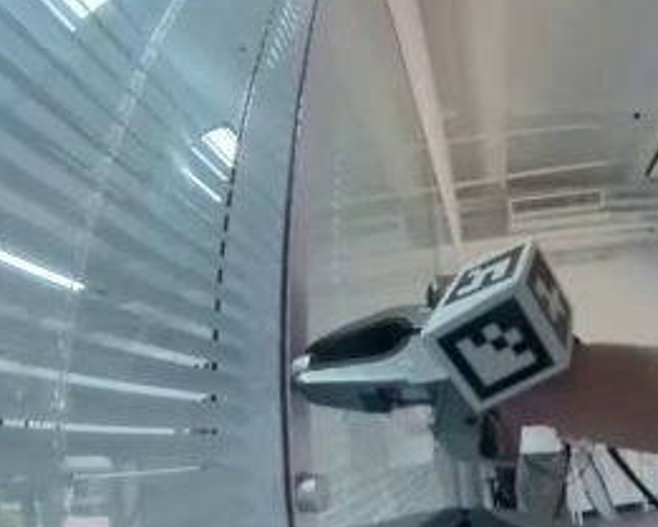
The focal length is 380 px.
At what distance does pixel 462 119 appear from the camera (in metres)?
2.805

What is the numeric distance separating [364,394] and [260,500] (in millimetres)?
118

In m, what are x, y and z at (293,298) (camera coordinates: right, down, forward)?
(-0.030, 0.029, 0.327)

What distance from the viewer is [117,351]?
0.669 feet

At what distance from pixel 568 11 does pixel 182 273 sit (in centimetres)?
268.6

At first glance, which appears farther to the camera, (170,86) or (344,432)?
(344,432)

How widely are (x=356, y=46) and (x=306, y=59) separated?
355mm

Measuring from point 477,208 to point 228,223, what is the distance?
3.525 metres

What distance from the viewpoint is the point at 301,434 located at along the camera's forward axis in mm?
284

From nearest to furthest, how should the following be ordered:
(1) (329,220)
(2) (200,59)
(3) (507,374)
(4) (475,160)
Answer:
1. (3) (507,374)
2. (2) (200,59)
3. (1) (329,220)
4. (4) (475,160)

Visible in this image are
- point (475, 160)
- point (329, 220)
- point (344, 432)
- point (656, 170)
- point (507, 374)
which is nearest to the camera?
point (507, 374)

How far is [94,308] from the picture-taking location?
0.197 m

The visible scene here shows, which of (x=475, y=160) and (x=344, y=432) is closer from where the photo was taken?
(x=344, y=432)

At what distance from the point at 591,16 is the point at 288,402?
9.089ft

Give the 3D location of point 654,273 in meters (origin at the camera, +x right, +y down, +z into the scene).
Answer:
(2.995, -0.005, 2.732)

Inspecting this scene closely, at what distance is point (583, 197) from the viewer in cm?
297.2

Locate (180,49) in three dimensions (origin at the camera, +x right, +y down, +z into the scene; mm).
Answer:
(-117, -161, 282)

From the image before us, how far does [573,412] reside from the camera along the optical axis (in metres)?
0.205

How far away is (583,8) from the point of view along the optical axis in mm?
1807

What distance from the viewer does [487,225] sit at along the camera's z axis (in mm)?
3390

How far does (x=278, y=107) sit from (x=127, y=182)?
0.226m

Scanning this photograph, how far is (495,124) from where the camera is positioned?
2.767 metres
